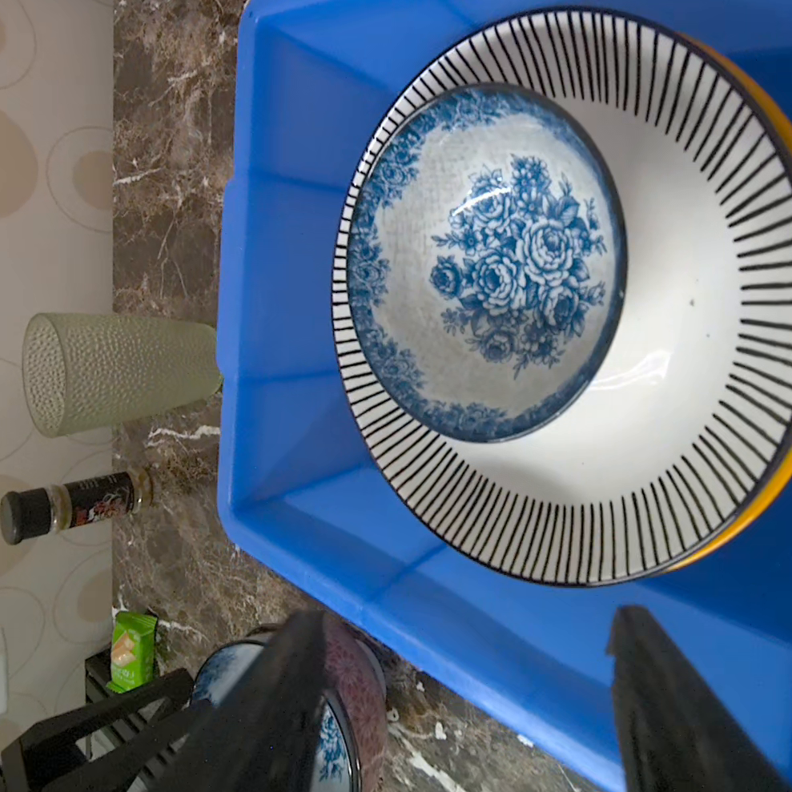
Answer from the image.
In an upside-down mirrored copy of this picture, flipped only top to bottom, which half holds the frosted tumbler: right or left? Left.
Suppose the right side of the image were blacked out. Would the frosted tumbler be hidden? No.
